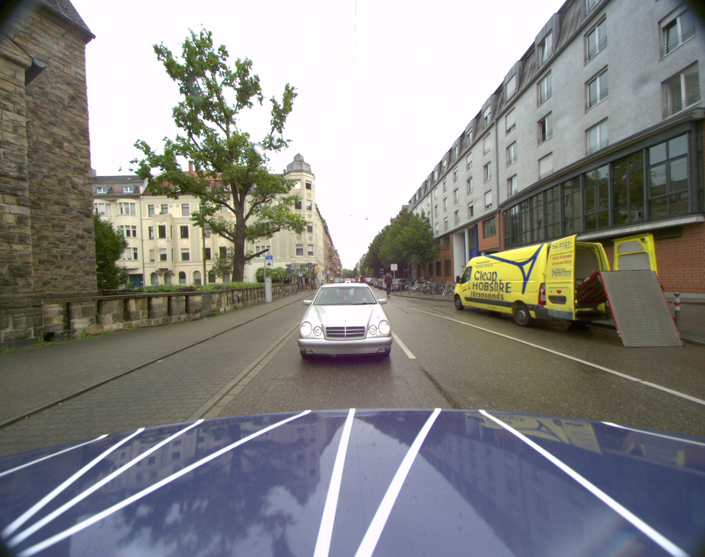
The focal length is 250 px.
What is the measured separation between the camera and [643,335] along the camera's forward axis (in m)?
5.29

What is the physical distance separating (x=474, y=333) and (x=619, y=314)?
10.3 ft

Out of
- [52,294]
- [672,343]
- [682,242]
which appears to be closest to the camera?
[672,343]

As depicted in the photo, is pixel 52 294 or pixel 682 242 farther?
pixel 682 242

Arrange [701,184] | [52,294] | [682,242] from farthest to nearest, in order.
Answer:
1. [682,242]
2. [701,184]
3. [52,294]

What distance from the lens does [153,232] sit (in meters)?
39.6

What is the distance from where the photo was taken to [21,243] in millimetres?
5883

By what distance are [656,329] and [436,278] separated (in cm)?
3608

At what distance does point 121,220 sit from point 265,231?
103 feet

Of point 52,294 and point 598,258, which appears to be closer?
point 598,258

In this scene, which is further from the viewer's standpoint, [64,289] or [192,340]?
[64,289]

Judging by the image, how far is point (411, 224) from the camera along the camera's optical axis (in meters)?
35.5

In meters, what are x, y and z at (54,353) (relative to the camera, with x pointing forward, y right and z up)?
(5.83, -6.86, -1.74)

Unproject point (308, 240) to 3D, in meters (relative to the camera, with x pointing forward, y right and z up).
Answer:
(40.27, -6.90, 6.09)

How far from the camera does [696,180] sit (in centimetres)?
1003

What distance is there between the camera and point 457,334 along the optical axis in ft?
24.4

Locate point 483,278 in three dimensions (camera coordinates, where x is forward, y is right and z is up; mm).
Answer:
(9762, 5101, -19)

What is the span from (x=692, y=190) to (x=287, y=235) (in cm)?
3899

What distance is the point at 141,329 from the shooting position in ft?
26.0

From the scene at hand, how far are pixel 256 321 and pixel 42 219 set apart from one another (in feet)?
24.5

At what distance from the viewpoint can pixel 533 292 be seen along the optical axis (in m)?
7.10

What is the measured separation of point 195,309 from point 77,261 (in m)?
4.31

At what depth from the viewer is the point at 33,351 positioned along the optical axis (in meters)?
5.90
